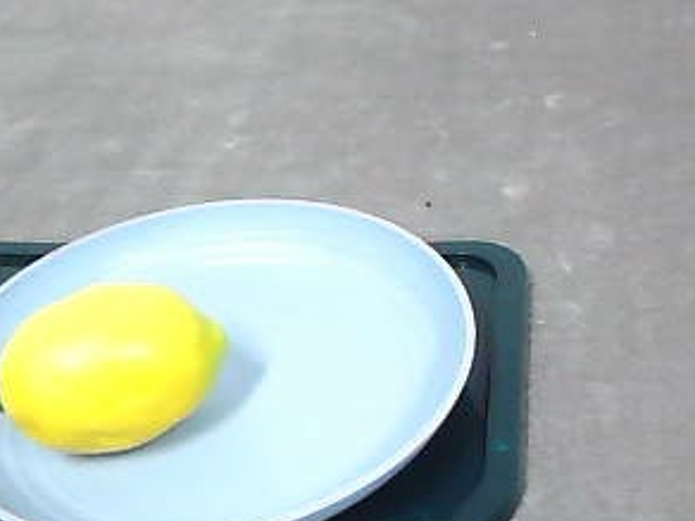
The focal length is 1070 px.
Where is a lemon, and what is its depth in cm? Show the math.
Pixel: (110, 365)
Edge pixels: (111, 284), (111, 450)
Span in pixels = 450 - 284 = 166 px
Real span ≈ 5.8 cm
Distance from the camera = focal length × real span / span in pixels = 1070 × 5.8 / 166 = 37.4 cm
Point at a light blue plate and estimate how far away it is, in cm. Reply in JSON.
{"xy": [343, 312], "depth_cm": 42.7}
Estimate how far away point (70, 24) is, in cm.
70.1
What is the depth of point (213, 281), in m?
0.452
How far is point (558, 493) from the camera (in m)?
0.365
